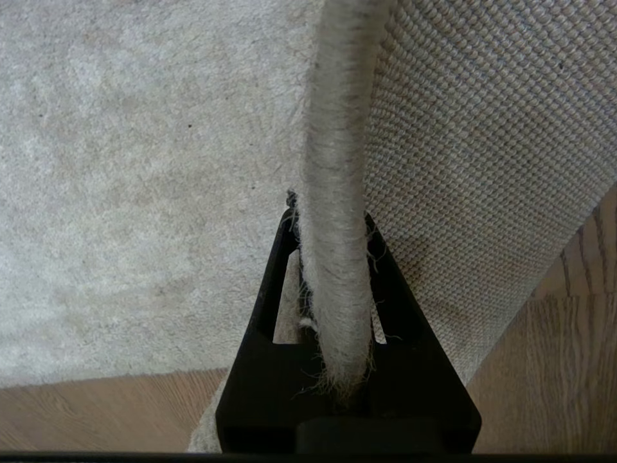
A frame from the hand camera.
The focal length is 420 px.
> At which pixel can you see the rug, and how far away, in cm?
x=70, y=160, 30 cm
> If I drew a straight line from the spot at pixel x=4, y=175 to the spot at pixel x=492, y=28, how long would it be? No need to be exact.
roughly 34 cm
